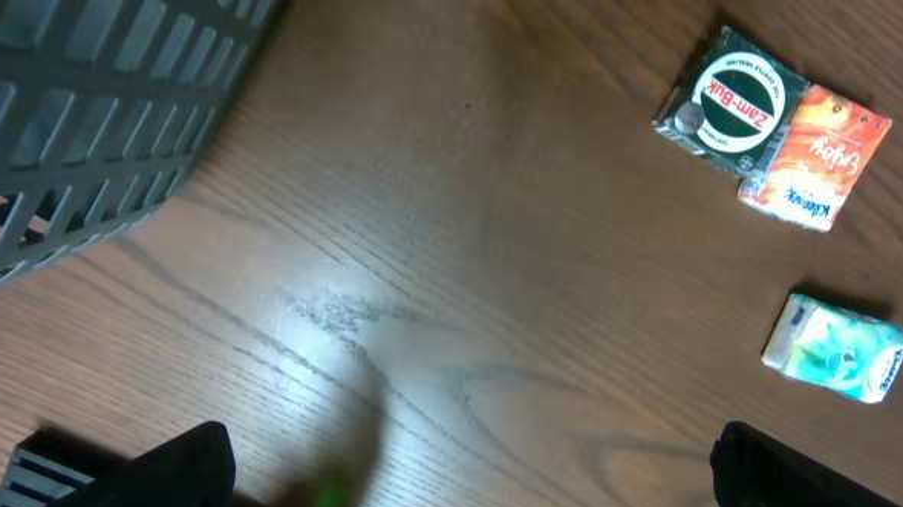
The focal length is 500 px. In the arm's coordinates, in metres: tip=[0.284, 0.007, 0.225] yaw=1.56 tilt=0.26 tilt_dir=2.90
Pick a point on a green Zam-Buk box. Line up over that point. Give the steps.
Green Zam-Buk box: pixel (735, 94)
Where the gripper would land: (445, 255)
Error right in the picture ~ 0.167 m
Error up in the picture ~ 0.100 m
Picture right, in the arm's axes = (cos(yaw), sin(yaw)) = (cos(1.56), sin(1.56)) = (0.011, 1.000)
Picture up, in the arm's axes = (-sin(yaw), cos(yaw)) = (-1.000, 0.011)
Move = error right * picture right + error up * picture up = 0.167 * (0.011, 1.000) + 0.100 * (-1.000, 0.011) = (-0.098, 0.168) m
New position = tip + move = (0.284, 0.007) + (-0.098, 0.168) = (0.186, 0.175) m
Length of the move = sqrt((-0.098)**2 + 0.168**2) = 0.194 m
Already lined up (within 0.02 m)? 0.194 >= 0.02, so no
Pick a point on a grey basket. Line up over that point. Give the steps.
Grey basket: pixel (106, 74)
Where the gripper would land: (445, 255)
Error right in the picture ~ -0.116 m
Error up in the picture ~ 0.084 m
Picture right, in the arm's axes = (cos(yaw), sin(yaw)) = (cos(1.56), sin(1.56)) = (0.011, 1.000)
Picture up, in the arm's axes = (-sin(yaw), cos(yaw)) = (-1.000, 0.011)
Move = error right * picture right + error up * picture up = -0.116 * (0.011, 1.000) + 0.084 * (-1.000, 0.011) = (-0.085, -0.115) m
New position = tip + move = (0.284, 0.007) + (-0.085, -0.115) = (0.199, -0.108) m
Length of the move = sqrt((-0.085)**2 + (-0.115)**2) = 0.143 m
Already lined up (within 0.02 m)? 0.143 >= 0.02, so no
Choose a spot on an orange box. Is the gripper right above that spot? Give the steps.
Orange box: pixel (834, 132)
Where the gripper would land: (445, 255)
Error right in the picture ~ 0.226 m
Error up in the picture ~ 0.078 m
Picture right, in the arm's axes = (cos(yaw), sin(yaw)) = (cos(1.56), sin(1.56)) = (0.011, 1.000)
Picture up, in the arm's axes = (-sin(yaw), cos(yaw)) = (-1.000, 0.011)
Move = error right * picture right + error up * picture up = 0.226 * (0.011, 1.000) + 0.078 * (-1.000, 0.011) = (-0.076, 0.227) m
New position = tip + move = (0.284, 0.007) + (-0.076, 0.227) = (0.208, 0.234) m
Length of the move = sqrt((-0.076)**2 + 0.227**2) = 0.239 m
Lined up (within 0.02 m)? 0.239 >= 0.02, so no
